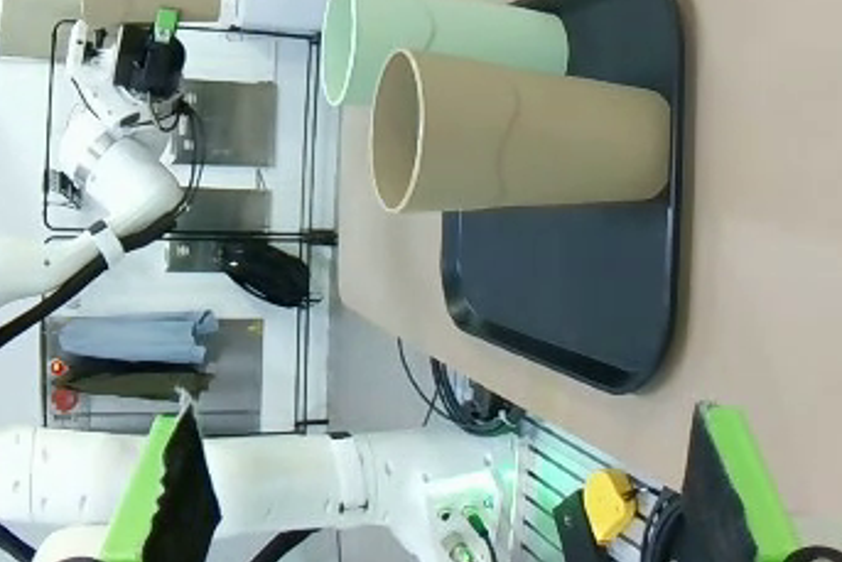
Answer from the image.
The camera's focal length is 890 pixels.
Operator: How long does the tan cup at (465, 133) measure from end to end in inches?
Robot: It measures roughly 6.6 inches.
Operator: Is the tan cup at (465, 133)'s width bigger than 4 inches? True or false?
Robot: False
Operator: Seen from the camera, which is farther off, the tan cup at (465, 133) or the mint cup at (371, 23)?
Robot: The mint cup, I'd say.
